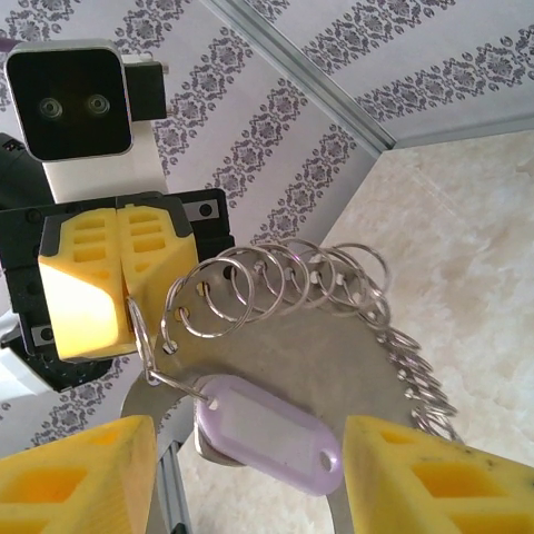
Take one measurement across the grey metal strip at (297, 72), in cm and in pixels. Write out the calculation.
Real size ~ 4.8 cm
Edges: (291, 80), (309, 60)
Apparent size = sqrt((309 - 291)**2 + (80 - 60)**2) = 27 px
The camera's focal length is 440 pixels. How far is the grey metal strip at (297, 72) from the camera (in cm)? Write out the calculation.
Depth = focal length * real size / apparent size = 440 * 4.8 / 27 = 78.2 cm
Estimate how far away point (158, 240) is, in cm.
14.7
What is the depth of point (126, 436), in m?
0.080
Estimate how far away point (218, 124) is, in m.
0.798
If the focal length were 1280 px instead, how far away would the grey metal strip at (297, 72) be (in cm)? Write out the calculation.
Depth = focal length * real size / apparent size = 1280 * 4.8 / 27 = 227.6 cm
